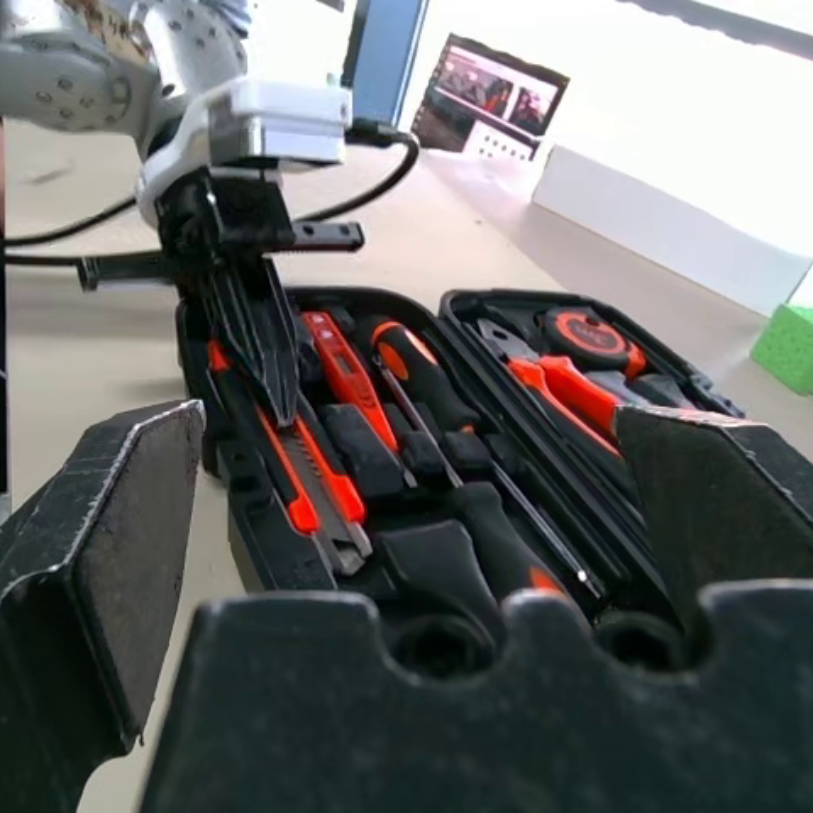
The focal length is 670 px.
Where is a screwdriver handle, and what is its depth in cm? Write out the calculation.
Pixel: (410, 359)
Opposite edges: (404, 387), (436, 361)
Apparent size = √((436 - 404)² + (387 - 361)²) = 41 px
Actual size ≈ 2.0 cm
Distance = focal length × actual size / apparent size = 670 × 2.0 / 41 = 32.7 cm
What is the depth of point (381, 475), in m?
0.256
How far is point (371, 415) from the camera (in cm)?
27.9
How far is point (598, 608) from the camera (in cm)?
23.6
